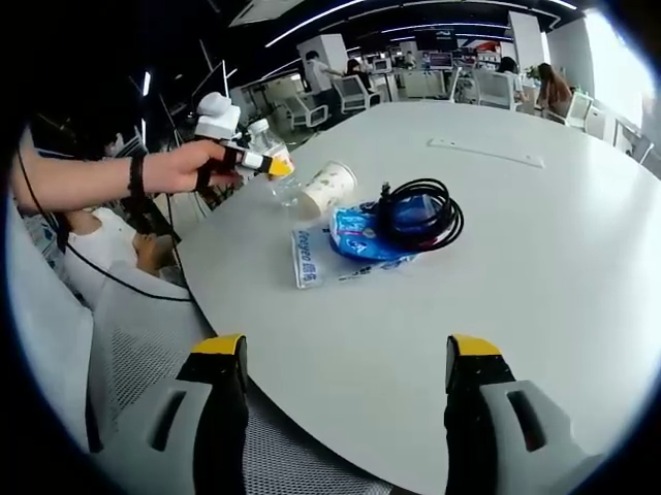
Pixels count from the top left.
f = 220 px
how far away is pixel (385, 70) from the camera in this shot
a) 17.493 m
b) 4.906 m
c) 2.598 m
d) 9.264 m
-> c
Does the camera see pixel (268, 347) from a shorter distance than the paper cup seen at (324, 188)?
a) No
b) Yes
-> b
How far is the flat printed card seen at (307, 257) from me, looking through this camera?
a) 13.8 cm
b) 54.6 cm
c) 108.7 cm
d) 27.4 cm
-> d
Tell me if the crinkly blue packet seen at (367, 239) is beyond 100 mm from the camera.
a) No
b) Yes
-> b
